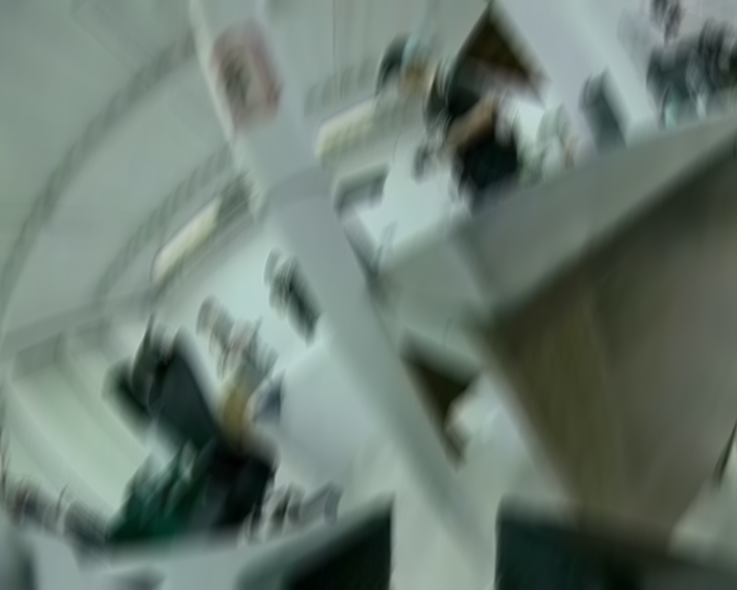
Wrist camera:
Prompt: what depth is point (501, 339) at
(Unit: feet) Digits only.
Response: 0.3

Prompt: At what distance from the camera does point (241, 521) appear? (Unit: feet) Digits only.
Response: 2.5

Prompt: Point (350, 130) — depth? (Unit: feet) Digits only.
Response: 12.8

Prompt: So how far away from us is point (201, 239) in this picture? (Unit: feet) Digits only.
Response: 13.6

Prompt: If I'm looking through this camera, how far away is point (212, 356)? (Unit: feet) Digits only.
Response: 14.4

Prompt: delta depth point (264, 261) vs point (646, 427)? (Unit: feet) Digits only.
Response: 14.1

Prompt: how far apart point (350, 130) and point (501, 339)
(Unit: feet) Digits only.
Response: 14.8

